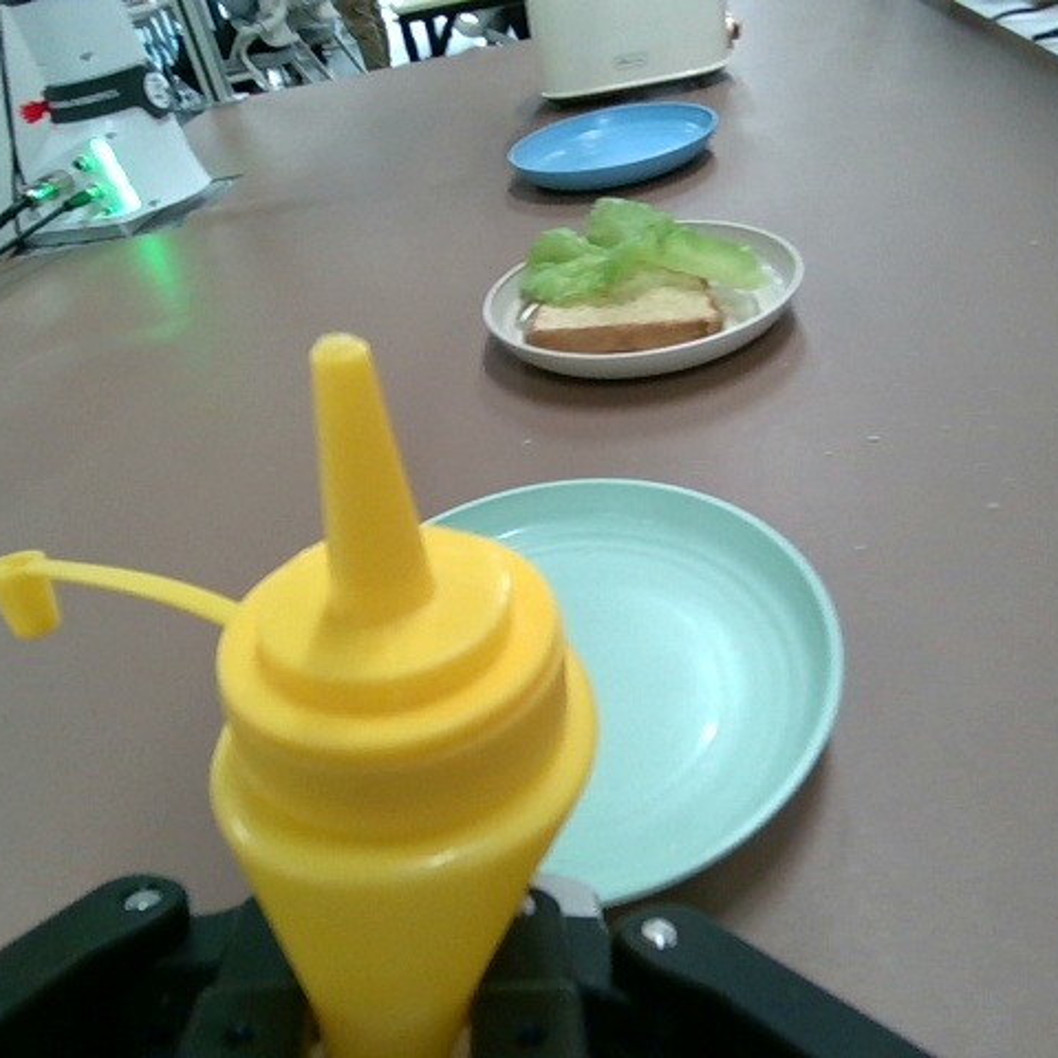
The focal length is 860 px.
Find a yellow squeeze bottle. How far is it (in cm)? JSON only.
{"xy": [402, 759], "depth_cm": 8.5}
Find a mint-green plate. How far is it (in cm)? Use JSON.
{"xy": [702, 618], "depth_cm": 32.9}
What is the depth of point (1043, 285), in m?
0.494
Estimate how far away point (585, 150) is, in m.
0.841
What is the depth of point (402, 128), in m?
1.113
